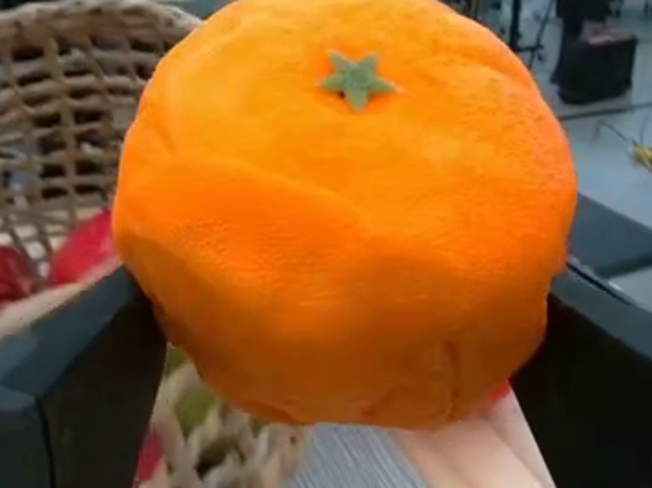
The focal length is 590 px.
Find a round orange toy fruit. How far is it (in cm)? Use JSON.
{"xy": [349, 203], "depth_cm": 7.6}
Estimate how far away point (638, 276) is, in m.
1.944
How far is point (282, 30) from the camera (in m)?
0.088
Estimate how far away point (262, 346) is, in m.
0.080
